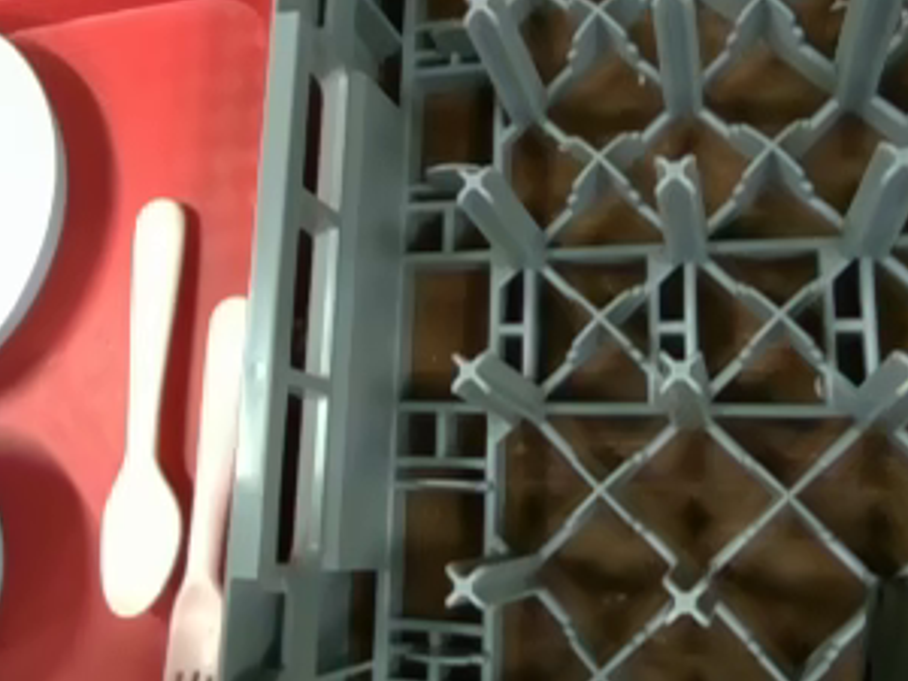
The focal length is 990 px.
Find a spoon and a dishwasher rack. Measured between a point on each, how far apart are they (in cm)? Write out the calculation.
Spoon: pixel (146, 416), depth ~ 36.9 cm
Dishwasher rack: pixel (340, 174), depth ~ 31.3 cm
Difference in the image plane ~ 11.5 cm
Depth difference = 36.9 - 31.3 = 5.6 cm
Distance = sqrt(difference in the image plane**2 + depth difference**2) = sqrt(11.5**2 + 5.6**2) = 12.8 cm
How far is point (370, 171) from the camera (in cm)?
33.2
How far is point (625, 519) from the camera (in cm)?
31.0
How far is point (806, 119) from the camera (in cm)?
32.3
